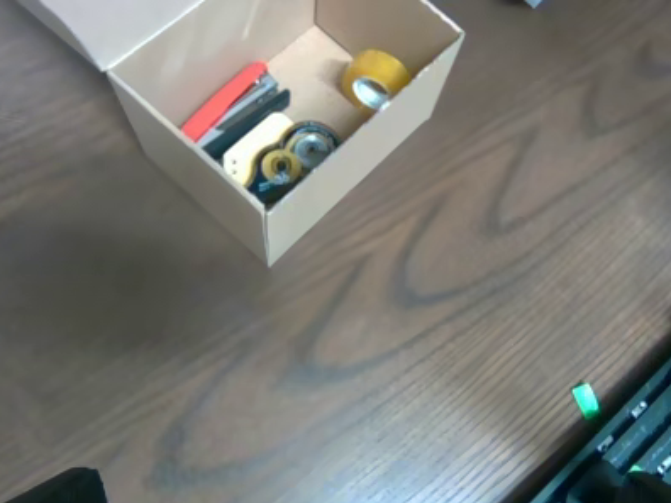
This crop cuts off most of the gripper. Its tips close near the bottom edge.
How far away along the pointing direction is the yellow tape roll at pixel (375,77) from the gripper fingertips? 37.5 cm or so.
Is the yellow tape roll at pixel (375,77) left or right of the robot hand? Looks like right.
